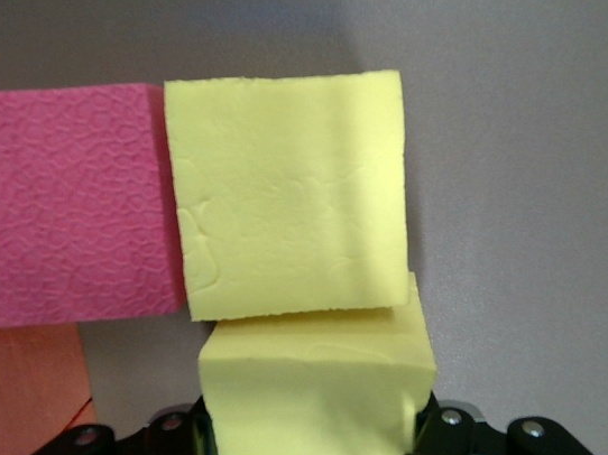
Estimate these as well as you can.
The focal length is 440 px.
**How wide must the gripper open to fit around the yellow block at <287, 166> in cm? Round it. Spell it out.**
Six centimetres

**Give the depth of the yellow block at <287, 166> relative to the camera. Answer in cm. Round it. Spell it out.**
Eleven centimetres

